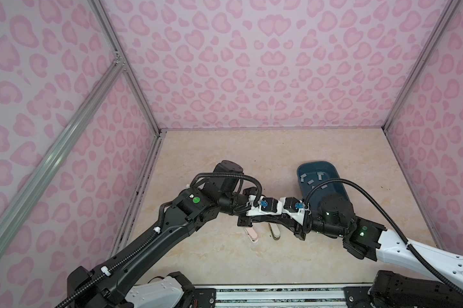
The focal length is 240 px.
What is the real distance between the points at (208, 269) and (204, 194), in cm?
41.0
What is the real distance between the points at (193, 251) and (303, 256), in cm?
38.9
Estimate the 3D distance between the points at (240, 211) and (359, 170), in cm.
68.8
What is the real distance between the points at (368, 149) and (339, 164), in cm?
17.2
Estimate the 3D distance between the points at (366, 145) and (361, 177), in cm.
21.2
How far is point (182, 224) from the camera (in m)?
0.477
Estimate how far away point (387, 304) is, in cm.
64.3
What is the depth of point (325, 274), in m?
0.805
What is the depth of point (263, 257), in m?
0.842
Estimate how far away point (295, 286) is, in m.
0.777
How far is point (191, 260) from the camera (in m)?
0.835
